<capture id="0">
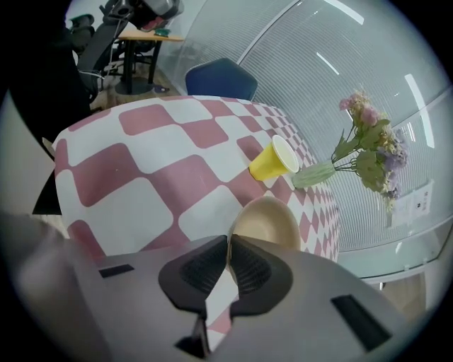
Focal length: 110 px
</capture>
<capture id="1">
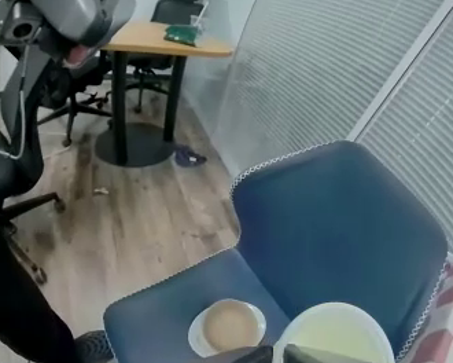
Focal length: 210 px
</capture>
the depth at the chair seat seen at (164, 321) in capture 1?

Roughly 39.9 centimeters

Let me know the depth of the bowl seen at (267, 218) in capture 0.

Roughly 14.6 centimeters

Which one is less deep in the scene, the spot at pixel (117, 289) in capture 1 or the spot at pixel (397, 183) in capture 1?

The spot at pixel (397, 183) in capture 1

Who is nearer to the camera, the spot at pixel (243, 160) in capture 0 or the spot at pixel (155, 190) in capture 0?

The spot at pixel (155, 190) in capture 0

